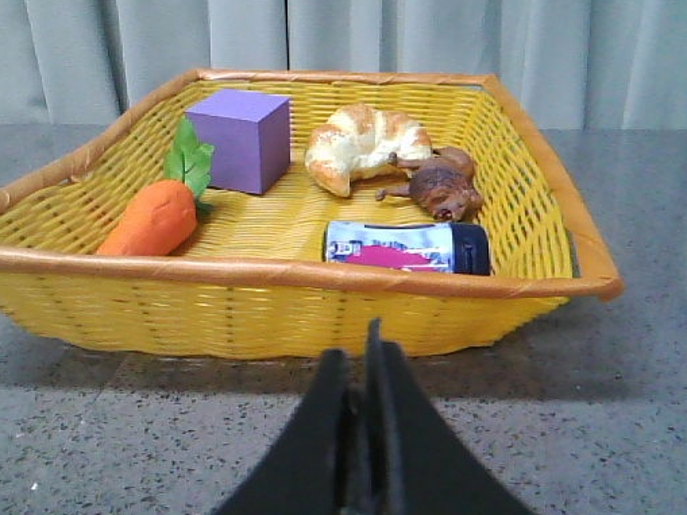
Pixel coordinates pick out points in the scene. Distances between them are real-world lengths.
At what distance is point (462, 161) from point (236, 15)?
0.361 meters

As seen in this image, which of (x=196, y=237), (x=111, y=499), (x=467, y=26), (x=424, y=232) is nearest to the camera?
(x=111, y=499)

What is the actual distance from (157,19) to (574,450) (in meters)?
0.650

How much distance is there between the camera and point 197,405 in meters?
0.287

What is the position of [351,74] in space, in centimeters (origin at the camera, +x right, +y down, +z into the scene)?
(0.7, -16.6, 59.6)

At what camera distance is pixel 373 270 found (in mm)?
257

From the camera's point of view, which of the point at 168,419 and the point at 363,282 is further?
the point at 168,419

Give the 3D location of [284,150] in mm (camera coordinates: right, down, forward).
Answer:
(-48, -86, 530)

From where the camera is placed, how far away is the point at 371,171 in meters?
0.509

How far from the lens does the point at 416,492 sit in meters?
0.072

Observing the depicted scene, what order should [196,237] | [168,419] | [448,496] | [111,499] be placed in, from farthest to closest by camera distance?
1. [196,237]
2. [168,419]
3. [111,499]
4. [448,496]

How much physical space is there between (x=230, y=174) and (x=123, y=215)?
121 mm

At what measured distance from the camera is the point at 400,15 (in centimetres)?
72.4

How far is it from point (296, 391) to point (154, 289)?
77 mm

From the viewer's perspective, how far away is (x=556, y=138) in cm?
71.3

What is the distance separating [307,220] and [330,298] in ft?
0.686

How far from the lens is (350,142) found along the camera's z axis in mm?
498

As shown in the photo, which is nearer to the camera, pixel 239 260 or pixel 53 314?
pixel 239 260

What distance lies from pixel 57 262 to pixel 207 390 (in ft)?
0.278

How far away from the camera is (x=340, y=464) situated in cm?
8.1

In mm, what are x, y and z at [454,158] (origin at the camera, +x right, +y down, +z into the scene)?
(83, -74, 494)

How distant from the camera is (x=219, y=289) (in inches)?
10.42

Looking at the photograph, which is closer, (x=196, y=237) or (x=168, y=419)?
(x=168, y=419)
